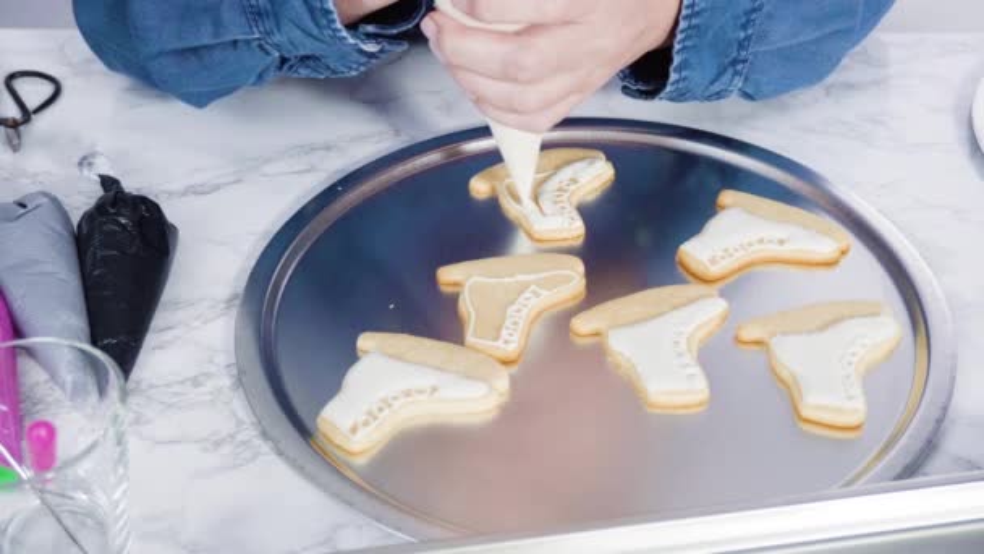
<question>Which sits in front relative to the camera, the stainless steel tray at x=572, y=383 or the spot at pixel x=94, y=15?</question>
<answer>The stainless steel tray at x=572, y=383, it seems.</answer>
<question>Which sits in front relative to the camera, the spot at pixel x=913, y=80 or the spot at pixel x=154, y=326?</question>
<answer>The spot at pixel x=154, y=326, it seems.</answer>
<question>How far is the cookie with white icing at x=408, y=391 from where the picture was taken?</question>
<answer>0.886 meters.</answer>
<question>If I'm looking through this camera, how far away is the piping bag at x=122, y=263?</question>
<answer>Roughly 0.945 meters.</answer>
<question>Depth of the spot at pixel x=806, y=303 from the viewer?</question>
<answer>Maybe 0.948 meters.</answer>
<question>how far between the stainless steel tray at x=572, y=383 and the cookie with white icing at x=408, y=391</question>
<answer>Roughly 0.090 meters in a straight line.</answer>
